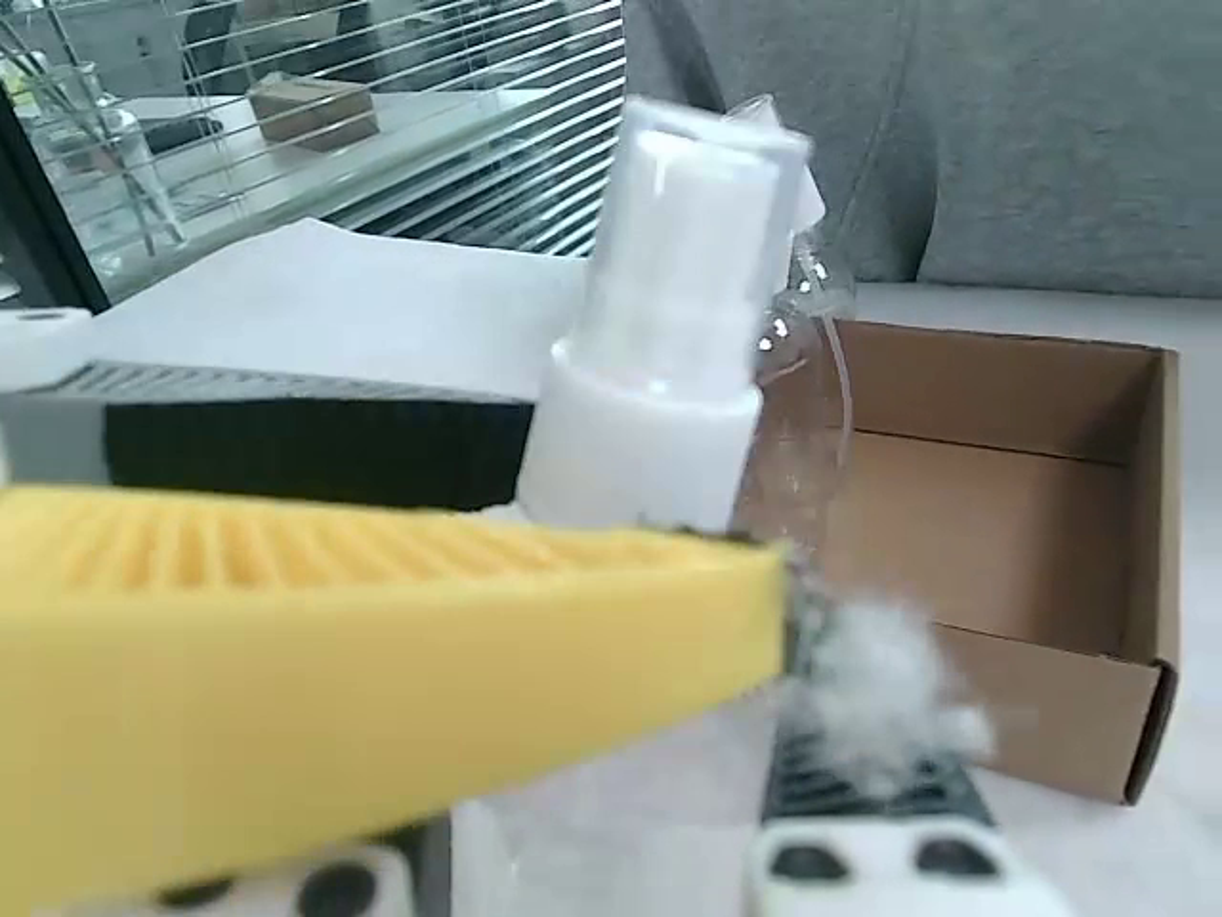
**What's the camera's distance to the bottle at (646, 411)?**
Around 8.6 cm

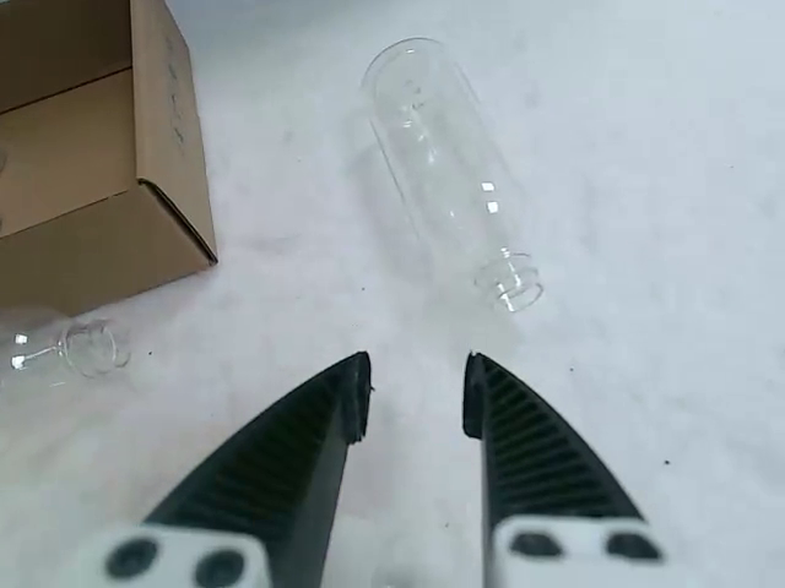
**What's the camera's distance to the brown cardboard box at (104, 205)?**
Around 18.1 cm

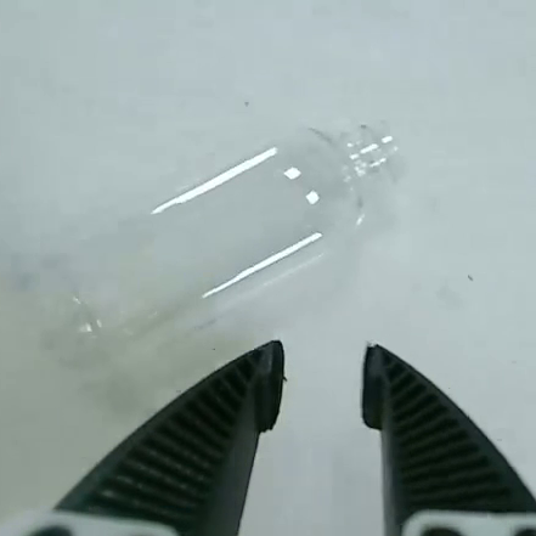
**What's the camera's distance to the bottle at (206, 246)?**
Around 18.3 cm

